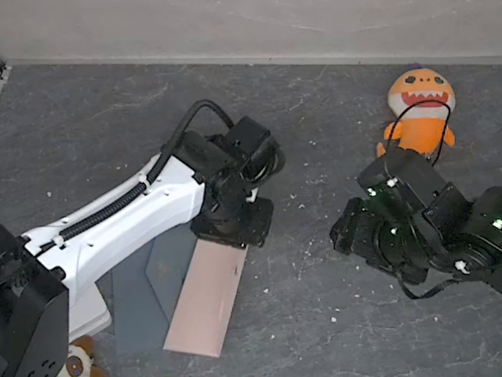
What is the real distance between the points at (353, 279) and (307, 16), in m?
0.537
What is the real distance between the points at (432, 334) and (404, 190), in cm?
44.1
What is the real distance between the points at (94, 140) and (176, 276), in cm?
33.2
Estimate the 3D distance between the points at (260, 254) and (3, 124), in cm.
57.9
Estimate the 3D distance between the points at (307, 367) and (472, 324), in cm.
26.6
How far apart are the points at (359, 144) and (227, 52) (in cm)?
35.8
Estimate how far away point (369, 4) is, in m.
1.166
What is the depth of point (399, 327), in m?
0.877
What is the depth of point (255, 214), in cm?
75.8
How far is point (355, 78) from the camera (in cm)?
121.2
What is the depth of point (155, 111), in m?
1.154
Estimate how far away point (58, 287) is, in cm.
44.9
